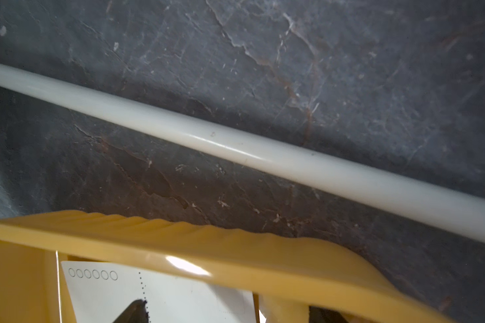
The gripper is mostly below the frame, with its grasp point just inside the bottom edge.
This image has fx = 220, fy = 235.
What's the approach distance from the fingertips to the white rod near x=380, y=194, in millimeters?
8 millimeters.
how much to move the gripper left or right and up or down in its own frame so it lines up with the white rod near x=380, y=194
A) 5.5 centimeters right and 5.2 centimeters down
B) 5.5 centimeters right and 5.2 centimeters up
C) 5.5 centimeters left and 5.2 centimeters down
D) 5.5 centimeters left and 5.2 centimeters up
B)
